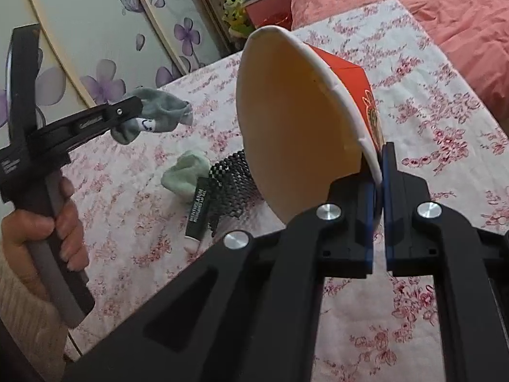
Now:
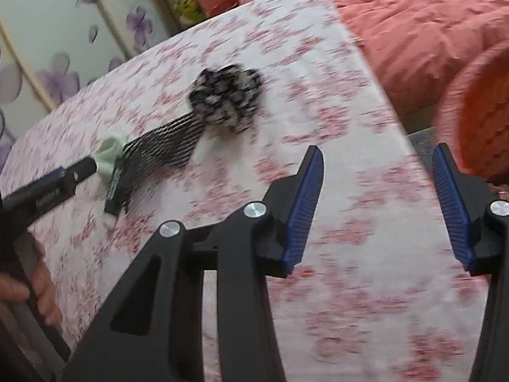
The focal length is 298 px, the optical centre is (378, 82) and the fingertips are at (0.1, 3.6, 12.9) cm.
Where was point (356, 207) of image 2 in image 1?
[489, 224]
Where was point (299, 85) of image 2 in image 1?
[408, 107]
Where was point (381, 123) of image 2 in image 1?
[499, 144]
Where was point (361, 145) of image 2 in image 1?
[483, 166]
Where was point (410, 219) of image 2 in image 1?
out of view
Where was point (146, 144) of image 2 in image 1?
[235, 166]
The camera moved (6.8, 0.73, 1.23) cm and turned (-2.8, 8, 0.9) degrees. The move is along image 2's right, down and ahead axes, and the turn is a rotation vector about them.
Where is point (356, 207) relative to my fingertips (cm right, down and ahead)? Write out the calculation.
Same point in image 1: (489, 224)
Lens distortion: too large to triangulate
Depth by eye: about 18.8 cm
Right of the camera: about -1.5 cm
Down from the camera: about 8.4 cm
From the fingertips = (right, down, depth) - fingertips = (-1.5, 8.4, 18.8) - (0.1, 3.6, 12.9) = (-1.6, 4.8, 5.9) cm
Is that point where the fingertips would close? no
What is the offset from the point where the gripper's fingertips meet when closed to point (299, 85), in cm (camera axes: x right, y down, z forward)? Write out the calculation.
Same point in image 1: (408, 107)
Lens distortion: small
Without the rotation = (408, 107) rotated by (2.8, -8, -0.9) degrees = (367, 92)
Disparity in x = 367 - 299 = 68 px
Pixels from centre = 367 - 378 = -11 px
Depth = (focal length * move right - pixels from centre * move ahead) / disparity = (298 * 6.8 - (-11) * 1.23) / 68 = (2026.4 - (-13.53)) / 68 = 2039.93 / 68 = 30.0 cm
Right of the camera: about -8.2 cm
Down from the camera: about 0.3 cm
From the fingertips = (right, down, depth) - fingertips = (-8.2, 0.3, 30.0) - (0.1, 3.6, 12.9) = (-8.3, -3.3, 17.1) cm
Is that point where the fingertips would close? no
